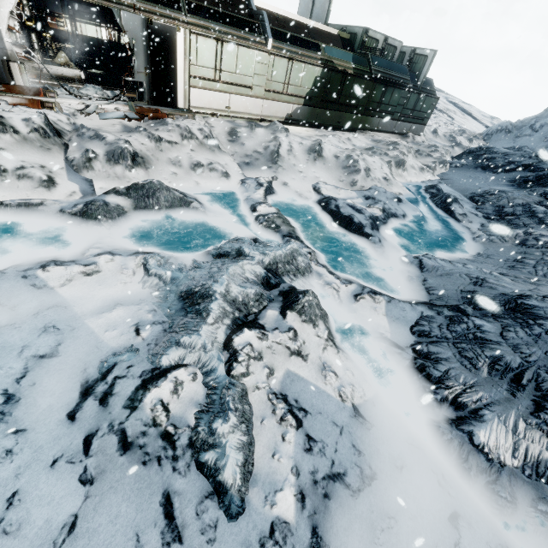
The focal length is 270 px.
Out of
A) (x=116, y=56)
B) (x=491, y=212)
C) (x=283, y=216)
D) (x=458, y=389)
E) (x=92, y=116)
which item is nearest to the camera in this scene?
(x=458, y=389)

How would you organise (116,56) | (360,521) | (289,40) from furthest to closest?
(289,40) → (116,56) → (360,521)

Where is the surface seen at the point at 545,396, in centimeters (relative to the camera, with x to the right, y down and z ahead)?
(407, 183, 410)

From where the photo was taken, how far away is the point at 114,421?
3.04m

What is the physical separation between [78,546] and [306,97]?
17.2 meters

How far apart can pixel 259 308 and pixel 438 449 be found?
132 inches

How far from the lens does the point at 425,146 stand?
753 inches

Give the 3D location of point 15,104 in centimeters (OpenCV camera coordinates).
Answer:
(-785, -514, 833)

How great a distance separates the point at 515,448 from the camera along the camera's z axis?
3.80 meters

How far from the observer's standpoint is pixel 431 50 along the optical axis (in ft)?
57.6

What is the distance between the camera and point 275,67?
12.8 metres

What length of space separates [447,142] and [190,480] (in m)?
29.6

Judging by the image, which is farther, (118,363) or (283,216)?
(283,216)

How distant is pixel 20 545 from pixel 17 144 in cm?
839

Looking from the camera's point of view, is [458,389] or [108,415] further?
[458,389]

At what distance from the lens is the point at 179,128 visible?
9461 millimetres

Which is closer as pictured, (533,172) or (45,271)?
(45,271)

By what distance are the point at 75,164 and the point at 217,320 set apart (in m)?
6.51

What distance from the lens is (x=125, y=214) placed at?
6.62m

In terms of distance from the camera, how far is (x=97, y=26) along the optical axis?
1487 centimetres

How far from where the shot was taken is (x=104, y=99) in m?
10.3

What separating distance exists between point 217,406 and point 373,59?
19167 millimetres

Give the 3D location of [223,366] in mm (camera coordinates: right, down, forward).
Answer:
(-686, 1261, 3754)
